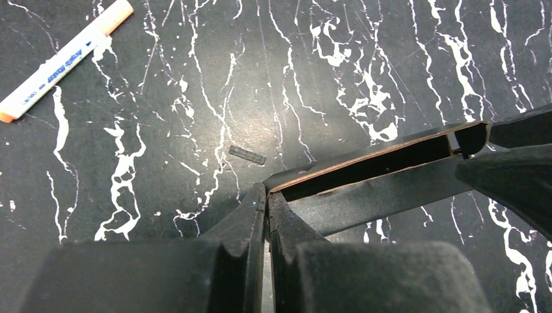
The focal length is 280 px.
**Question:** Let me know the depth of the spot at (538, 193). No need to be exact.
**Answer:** 4 in

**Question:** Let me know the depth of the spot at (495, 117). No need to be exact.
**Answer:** 11 in

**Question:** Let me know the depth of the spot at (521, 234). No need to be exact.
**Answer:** 11 in

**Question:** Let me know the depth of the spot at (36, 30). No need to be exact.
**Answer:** 8 in

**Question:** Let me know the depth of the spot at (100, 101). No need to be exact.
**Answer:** 8 in

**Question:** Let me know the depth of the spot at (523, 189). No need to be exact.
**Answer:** 5 in

